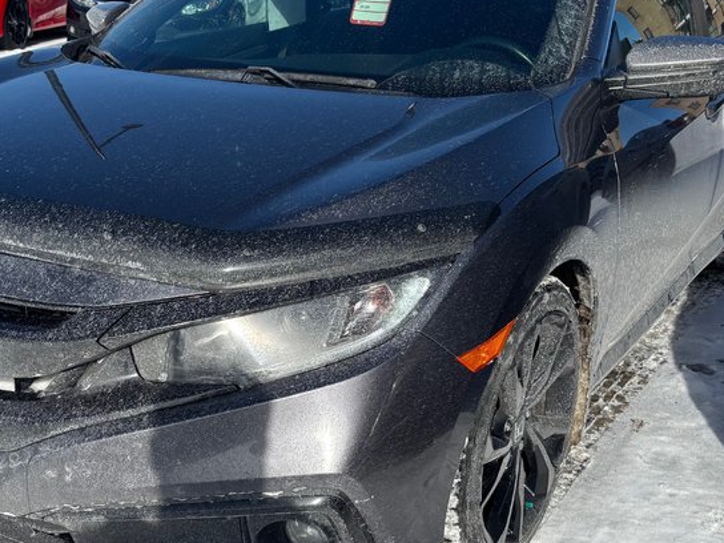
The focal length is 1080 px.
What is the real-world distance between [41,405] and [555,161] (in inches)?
52.1

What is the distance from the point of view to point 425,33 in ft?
10.1

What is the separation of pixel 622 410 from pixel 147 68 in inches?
76.3

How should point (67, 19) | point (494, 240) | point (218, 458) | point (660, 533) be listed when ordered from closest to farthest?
point (218, 458), point (494, 240), point (660, 533), point (67, 19)

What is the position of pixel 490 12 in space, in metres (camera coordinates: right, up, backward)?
(0.36, 0.73, -3.10)

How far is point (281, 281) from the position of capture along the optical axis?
6.58 ft

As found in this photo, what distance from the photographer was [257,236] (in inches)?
79.8

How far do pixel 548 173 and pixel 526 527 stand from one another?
2.95 feet

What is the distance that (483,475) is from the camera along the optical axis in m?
2.47

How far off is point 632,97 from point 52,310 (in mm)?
1777

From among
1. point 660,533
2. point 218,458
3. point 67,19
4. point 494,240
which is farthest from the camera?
point 67,19

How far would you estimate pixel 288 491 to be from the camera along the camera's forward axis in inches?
77.4

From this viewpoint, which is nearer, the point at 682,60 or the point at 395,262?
the point at 395,262

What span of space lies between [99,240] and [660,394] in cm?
249

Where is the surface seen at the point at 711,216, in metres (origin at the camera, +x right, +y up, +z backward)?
(1.28, 0.20, -4.09)

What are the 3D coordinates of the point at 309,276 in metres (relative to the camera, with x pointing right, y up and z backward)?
(-0.10, -0.01, -2.03)

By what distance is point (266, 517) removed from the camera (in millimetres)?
1985

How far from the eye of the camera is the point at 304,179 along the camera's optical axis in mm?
2243

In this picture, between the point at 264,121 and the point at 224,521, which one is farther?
the point at 264,121

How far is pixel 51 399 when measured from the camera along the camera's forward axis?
2.00 metres

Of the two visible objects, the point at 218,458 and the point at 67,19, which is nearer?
the point at 218,458

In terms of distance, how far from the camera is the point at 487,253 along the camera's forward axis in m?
2.26

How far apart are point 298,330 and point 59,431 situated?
0.48m
